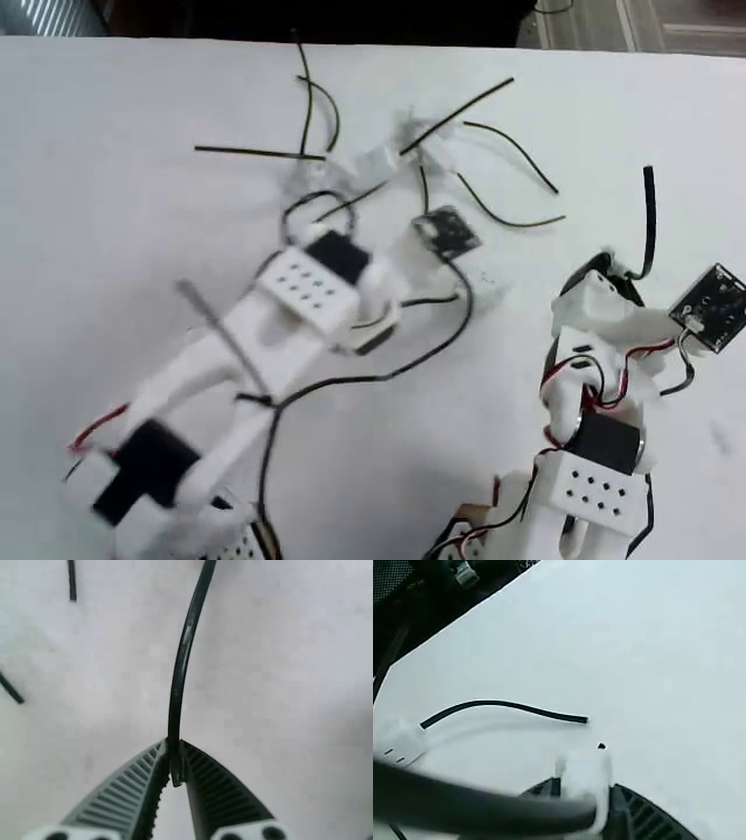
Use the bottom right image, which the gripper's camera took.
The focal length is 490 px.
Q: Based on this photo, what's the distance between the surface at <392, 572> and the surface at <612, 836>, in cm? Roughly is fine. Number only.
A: 61
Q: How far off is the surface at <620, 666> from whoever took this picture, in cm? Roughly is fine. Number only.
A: 33
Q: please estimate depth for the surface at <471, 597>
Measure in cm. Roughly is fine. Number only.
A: 70
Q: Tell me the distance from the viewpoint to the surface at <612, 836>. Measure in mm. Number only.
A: 114
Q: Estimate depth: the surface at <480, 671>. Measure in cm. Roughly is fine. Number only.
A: 40
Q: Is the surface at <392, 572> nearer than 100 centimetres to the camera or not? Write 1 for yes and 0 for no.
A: 1
